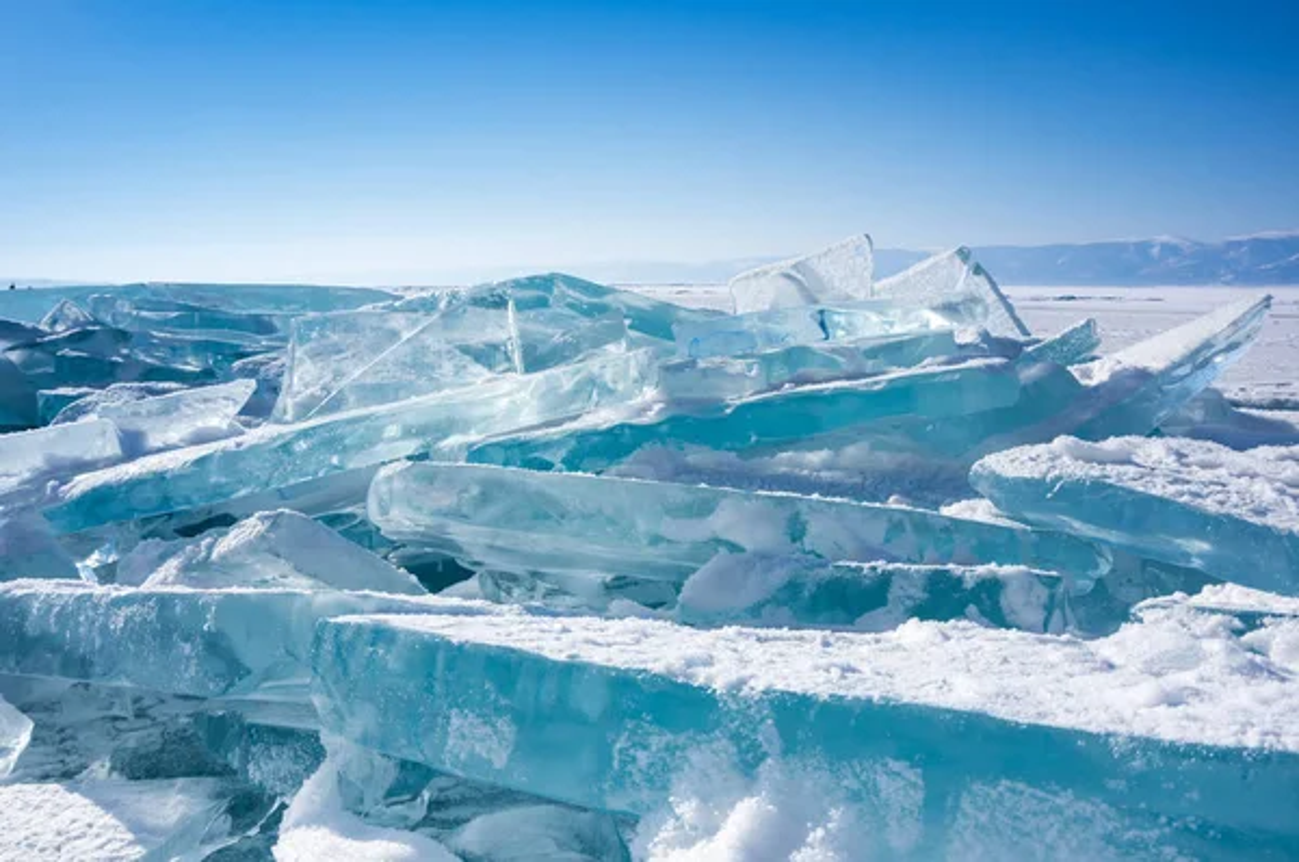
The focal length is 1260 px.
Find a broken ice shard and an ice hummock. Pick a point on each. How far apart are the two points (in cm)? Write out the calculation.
Broken ice shard: pixel (674, 523), depth ≈ 331.0 cm
Ice hummock: pixel (265, 559), depth ≈ 336.5 cm
Gap in the image plane ≈ 109.3 cm
Depth gap = 336.5 − 331.0 = 5.5 cm
Distance = √(gap in the image plane² + depth gap²) = √(109.3² + 5.5²) = 109.4 cm
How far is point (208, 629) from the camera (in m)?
2.820
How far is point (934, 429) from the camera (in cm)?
447.9
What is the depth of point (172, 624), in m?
2.856
